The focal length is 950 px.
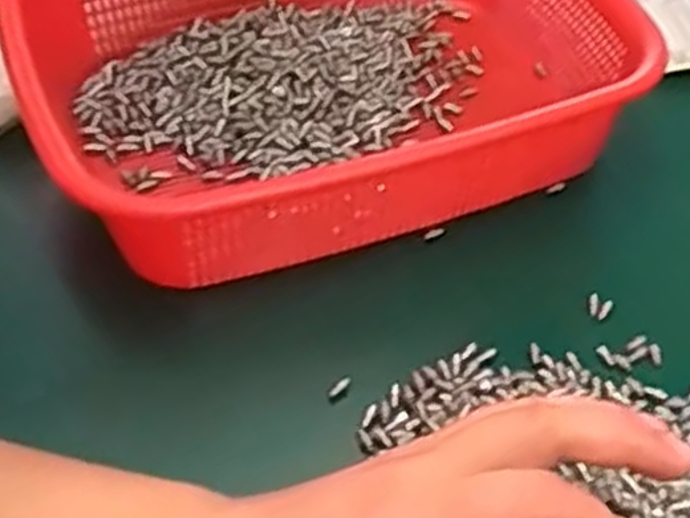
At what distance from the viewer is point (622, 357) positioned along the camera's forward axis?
0.405 m

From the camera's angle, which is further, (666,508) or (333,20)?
(333,20)

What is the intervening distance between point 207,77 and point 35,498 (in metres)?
0.266

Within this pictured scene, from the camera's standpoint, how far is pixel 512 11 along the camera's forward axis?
56.0cm

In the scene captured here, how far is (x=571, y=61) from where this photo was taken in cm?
53.7

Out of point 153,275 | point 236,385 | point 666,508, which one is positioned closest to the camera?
point 666,508

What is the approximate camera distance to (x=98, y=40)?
0.519m

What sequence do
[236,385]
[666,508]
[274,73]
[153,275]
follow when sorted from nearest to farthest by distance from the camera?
[666,508] → [153,275] → [274,73] → [236,385]

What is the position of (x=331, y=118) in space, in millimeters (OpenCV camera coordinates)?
(-6, -73, 500)

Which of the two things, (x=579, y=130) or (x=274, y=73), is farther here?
(x=274, y=73)

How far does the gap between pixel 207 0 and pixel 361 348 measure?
0.708ft

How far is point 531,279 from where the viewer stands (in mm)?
533

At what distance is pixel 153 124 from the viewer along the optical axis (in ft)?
1.640

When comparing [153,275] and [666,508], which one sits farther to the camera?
[153,275]

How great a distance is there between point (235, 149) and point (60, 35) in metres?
0.103

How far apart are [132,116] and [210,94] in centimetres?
4.0

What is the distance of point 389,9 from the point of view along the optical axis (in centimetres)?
56.1

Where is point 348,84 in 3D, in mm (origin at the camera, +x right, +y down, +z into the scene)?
(3, -94, 516)

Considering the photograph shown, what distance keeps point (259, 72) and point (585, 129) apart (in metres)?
0.177

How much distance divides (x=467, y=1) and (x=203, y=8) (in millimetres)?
159

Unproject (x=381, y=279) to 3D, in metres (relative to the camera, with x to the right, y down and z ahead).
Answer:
(0.022, 0.011, 0.539)

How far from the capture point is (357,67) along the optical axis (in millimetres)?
525

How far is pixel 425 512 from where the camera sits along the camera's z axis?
26.8 cm
